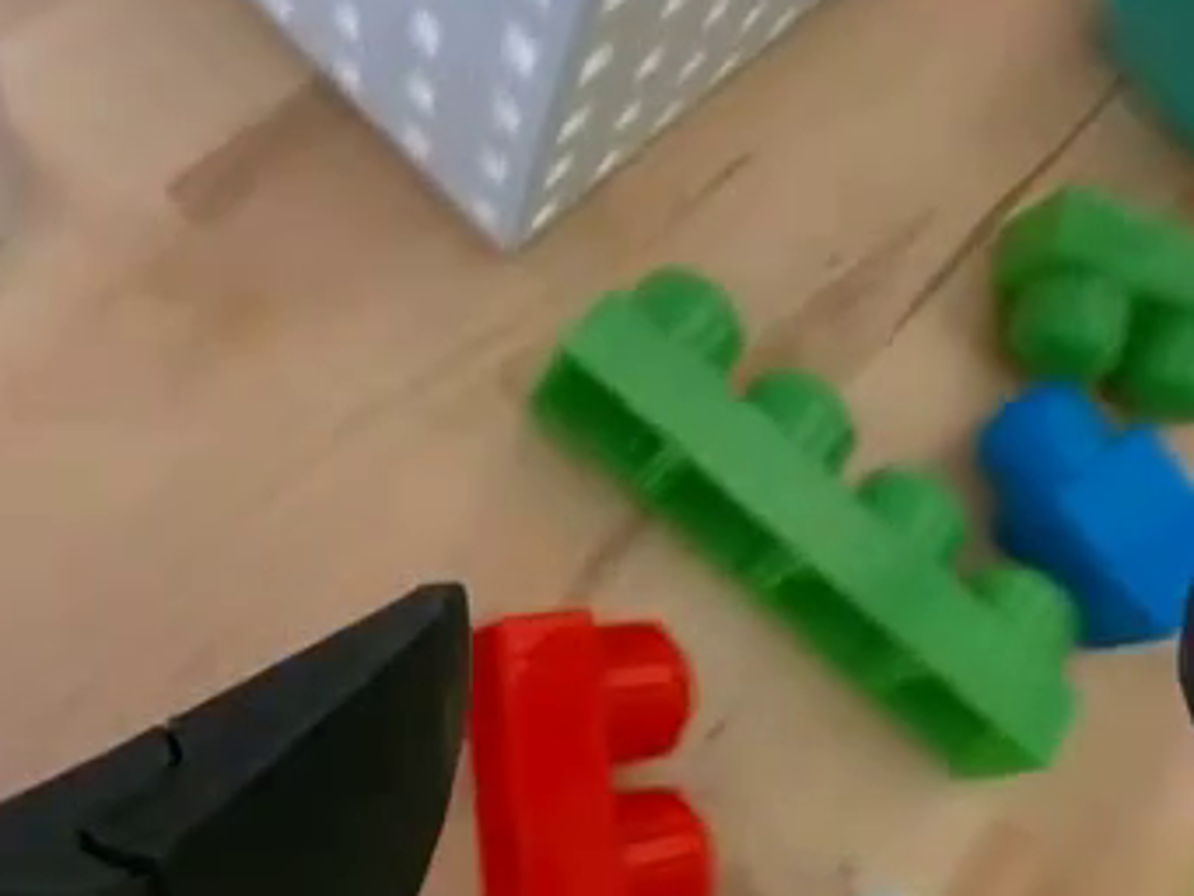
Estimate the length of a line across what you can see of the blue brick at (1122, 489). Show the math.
Actual size ≈ 4.0 cm
Edge pixels: (1036, 564), (1172, 448)
Apparent size = sqrt((1172 - 1036)^2 + (564 - 448)^2) = 179 px
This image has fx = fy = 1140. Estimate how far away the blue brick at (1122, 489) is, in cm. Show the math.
Depth = focal length * actual size / apparent size = 1140 * 4.0 / 179 = 25.5 cm
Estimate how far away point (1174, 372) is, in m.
0.268
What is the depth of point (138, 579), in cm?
21.1
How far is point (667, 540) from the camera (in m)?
0.245
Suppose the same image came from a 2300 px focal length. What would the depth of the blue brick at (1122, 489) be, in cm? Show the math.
Depth = focal length * actual size / apparent size = 2300 * 4.0 / 179 = 51.4 cm
